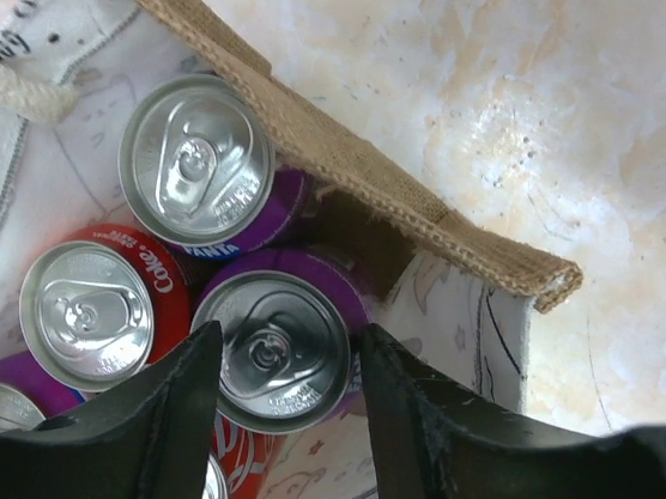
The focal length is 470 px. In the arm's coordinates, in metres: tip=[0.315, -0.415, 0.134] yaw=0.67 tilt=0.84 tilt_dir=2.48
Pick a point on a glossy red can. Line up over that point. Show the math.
Glossy red can: pixel (247, 454)
Spot straight below the gripper: (291, 336)
Gap right in the picture ≈ -0.019 m
Gap up in the picture ≈ -0.045 m
Picture right, in the arm's axes = (cos(yaw), sin(yaw)) = (cos(0.67), sin(0.67)) = (0.784, 0.621)
Picture up, in the arm's axes = (-sin(yaw), cos(yaw)) = (-0.621, 0.784)
Move = gap right × picture right + gap up × picture up = -0.019 × (0.784, 0.621) + (-0.045) × (-0.621, 0.784) = (0.013, -0.047) m
Target = tip + move = (0.315, -0.415) + (0.013, -0.047) = (0.328, -0.462) m
Distance to move = √(0.013² + (-0.047)²) = 0.049 m
Lined up before moving (within 0.02 m)? 0.049 ≥ 0.02, so no
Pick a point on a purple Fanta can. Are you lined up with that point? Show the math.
Purple Fanta can: pixel (17, 371)
Spot straight below the gripper: (291, 336)
Gap right in the picture ≈ -0.110 m
Gap up in the picture ≈ -0.018 m
Picture right, in the arm's axes = (cos(yaw), sin(yaw)) = (cos(0.67), sin(0.67)) = (0.784, 0.621)
Picture up, in the arm's axes = (-sin(yaw), cos(yaw)) = (-0.621, 0.784)
Move = gap right × picture right + gap up × picture up = -0.110 × (0.784, 0.621) + (-0.018) × (-0.621, 0.784) = (-0.075, -0.082) m
Target = tip + move = (0.315, -0.415) + (-0.075, -0.082) = (0.240, -0.497) m
Distance to move = √((-0.075)² + (-0.082)²) = 0.111 m
Lined up (within 0.02 m)? 0.111 ≥ 0.02, so no
